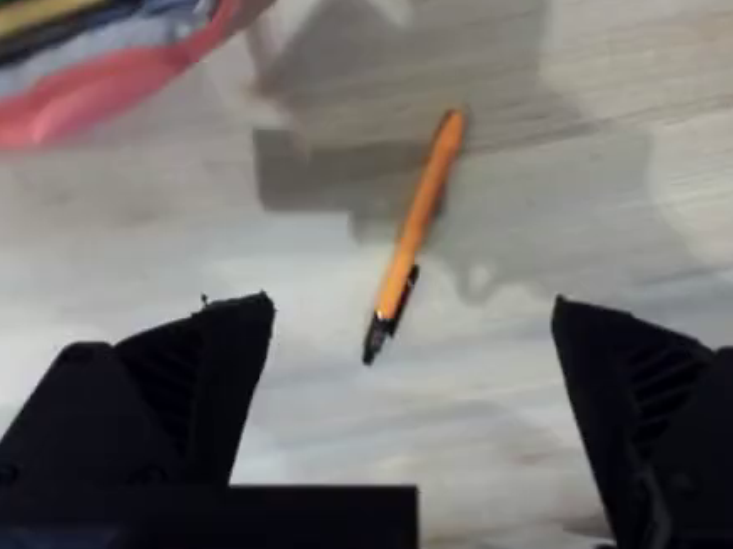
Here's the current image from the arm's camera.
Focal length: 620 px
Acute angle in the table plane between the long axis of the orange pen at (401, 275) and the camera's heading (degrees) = 12
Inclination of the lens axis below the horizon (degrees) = 61
